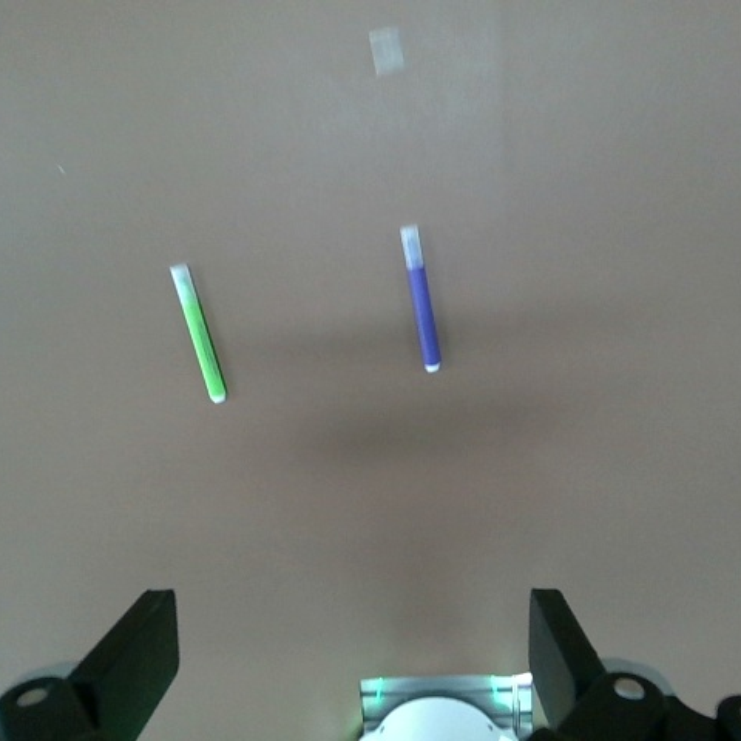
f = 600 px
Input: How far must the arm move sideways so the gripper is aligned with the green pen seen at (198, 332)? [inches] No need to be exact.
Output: 7 inches left
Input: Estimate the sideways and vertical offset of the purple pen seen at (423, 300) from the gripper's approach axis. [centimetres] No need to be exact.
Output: 4 centimetres right / 10 centimetres up
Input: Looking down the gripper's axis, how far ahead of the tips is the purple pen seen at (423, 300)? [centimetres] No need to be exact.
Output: approx. 39 centimetres
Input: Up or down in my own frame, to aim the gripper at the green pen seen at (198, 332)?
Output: up
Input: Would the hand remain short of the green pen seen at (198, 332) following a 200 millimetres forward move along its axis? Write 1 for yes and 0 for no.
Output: 1
